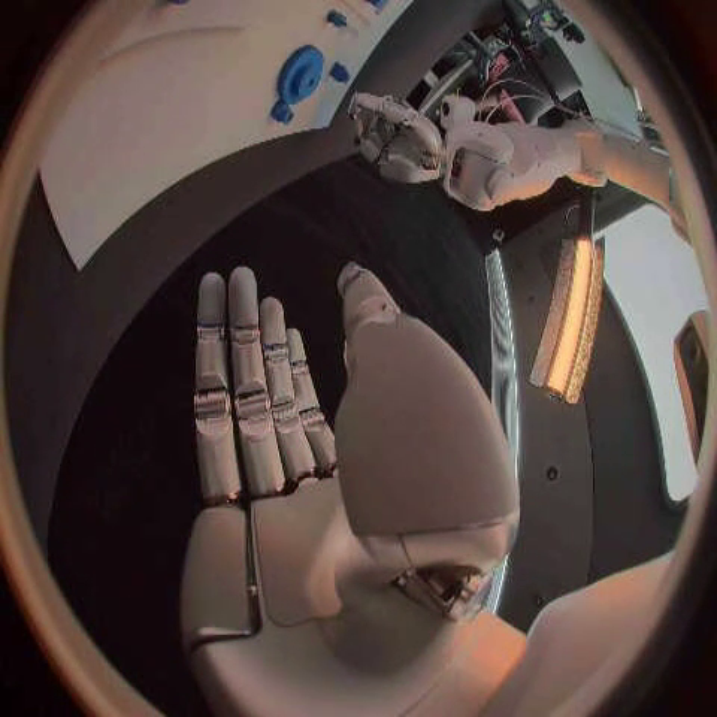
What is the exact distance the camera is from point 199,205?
6.70 inches

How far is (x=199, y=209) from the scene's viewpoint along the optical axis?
17.6 centimetres

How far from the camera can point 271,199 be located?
1.047 ft

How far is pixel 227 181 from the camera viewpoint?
0.614 feet

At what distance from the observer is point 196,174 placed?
13.4cm

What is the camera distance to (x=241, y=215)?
0.908 feet

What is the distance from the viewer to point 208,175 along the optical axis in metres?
0.151
